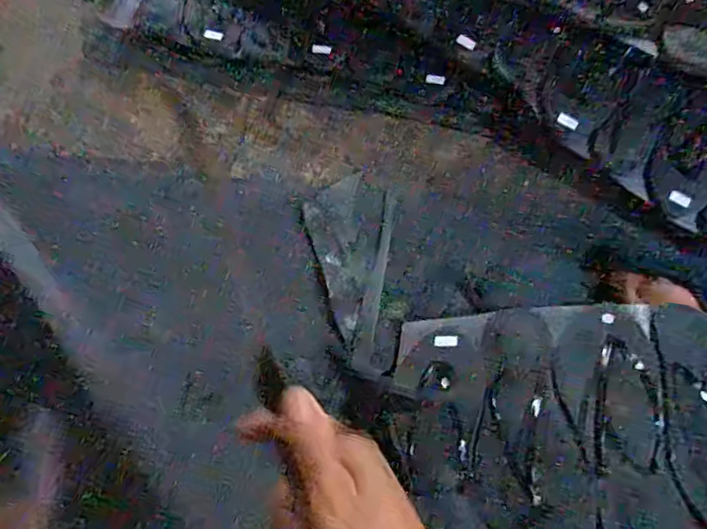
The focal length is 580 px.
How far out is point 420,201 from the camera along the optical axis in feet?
2.459

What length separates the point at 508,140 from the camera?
741 mm

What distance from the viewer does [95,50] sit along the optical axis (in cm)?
77.8

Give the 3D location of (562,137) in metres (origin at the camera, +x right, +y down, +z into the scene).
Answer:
(0.258, -0.158, 0.716)

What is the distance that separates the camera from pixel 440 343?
0.632 m

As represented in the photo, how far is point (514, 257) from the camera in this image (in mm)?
708

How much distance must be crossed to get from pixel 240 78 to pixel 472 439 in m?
0.548

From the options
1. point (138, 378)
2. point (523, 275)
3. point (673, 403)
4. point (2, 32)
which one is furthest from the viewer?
point (2, 32)

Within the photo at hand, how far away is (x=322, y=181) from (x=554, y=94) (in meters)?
0.313

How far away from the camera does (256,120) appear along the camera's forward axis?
0.779 meters

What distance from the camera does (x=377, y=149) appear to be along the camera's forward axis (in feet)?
2.509

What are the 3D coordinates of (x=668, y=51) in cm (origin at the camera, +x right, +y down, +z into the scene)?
(37.1, -25.1, 68.1)

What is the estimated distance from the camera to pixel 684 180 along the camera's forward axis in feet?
2.099

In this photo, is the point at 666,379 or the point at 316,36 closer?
the point at 666,379

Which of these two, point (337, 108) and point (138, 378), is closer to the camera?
point (138, 378)

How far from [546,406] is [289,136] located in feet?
1.519

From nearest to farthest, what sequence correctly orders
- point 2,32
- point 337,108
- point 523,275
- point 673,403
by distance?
1. point 673,403
2. point 523,275
3. point 337,108
4. point 2,32

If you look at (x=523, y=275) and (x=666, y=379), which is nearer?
(x=666, y=379)

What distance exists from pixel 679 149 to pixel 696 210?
7.4 cm

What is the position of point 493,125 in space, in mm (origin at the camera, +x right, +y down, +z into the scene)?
(180, -180, 748)

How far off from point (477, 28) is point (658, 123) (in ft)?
0.825

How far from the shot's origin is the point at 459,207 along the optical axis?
746mm

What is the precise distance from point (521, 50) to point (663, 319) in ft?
1.228
